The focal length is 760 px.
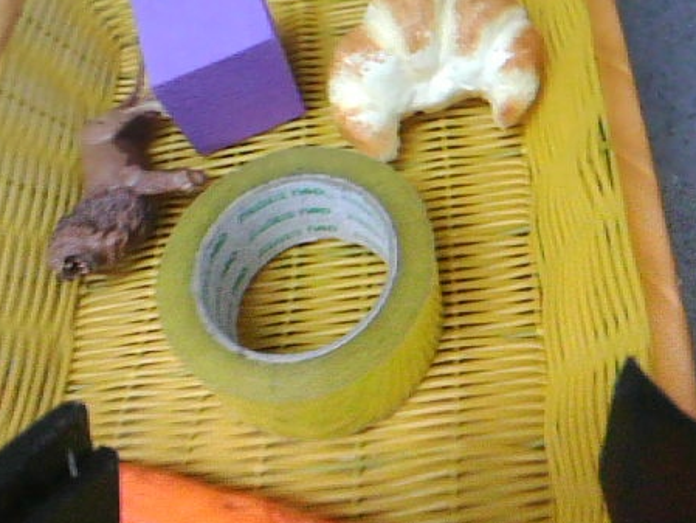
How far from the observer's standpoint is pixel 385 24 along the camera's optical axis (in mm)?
340

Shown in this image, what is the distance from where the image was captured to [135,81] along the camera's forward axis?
39.4 cm

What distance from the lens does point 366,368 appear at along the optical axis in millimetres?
269

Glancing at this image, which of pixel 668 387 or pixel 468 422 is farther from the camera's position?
pixel 468 422

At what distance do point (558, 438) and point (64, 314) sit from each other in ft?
0.743

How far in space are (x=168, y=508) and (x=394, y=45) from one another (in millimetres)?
212

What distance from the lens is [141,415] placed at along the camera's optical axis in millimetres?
332

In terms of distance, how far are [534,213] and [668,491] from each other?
245 millimetres

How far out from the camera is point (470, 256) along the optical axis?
33.8cm

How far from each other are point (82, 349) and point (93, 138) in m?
0.102

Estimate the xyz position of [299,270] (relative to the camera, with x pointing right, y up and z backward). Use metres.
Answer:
(-0.022, -0.004, -0.353)

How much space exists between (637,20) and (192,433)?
0.295 meters

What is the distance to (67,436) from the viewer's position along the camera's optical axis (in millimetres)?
103

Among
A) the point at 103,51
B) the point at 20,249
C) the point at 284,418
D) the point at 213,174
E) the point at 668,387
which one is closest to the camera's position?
the point at 668,387

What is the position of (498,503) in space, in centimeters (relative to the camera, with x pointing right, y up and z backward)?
(5.5, -8.9, -28.5)

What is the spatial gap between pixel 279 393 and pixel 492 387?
9.0 centimetres

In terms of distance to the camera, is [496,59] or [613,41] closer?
[613,41]

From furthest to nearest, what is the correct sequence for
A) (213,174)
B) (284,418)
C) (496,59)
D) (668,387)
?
(213,174)
(496,59)
(284,418)
(668,387)

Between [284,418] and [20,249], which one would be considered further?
[20,249]

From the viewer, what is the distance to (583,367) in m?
0.280

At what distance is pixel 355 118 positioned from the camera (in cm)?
34.3

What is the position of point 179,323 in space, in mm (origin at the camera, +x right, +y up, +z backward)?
(-64, -24, -291)

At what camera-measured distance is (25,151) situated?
0.366 metres
